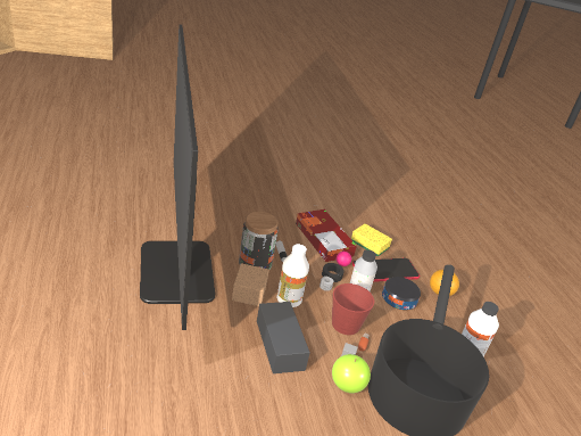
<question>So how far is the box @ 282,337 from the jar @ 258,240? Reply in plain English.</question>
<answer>I'd say 0.26 metres.</answer>
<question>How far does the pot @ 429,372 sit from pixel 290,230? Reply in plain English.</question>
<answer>That's roughly 0.53 metres.</answer>
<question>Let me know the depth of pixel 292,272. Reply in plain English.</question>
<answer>It's 1.25 metres away.</answer>
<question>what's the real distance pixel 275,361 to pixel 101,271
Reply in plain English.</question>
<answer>Straight line: 0.48 metres.</answer>
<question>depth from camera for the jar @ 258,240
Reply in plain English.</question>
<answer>1.32 metres, roughly.</answer>
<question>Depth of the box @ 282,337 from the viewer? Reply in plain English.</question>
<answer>1.15 metres from the camera.</answer>
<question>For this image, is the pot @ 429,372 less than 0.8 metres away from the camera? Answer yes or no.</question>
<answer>No</answer>
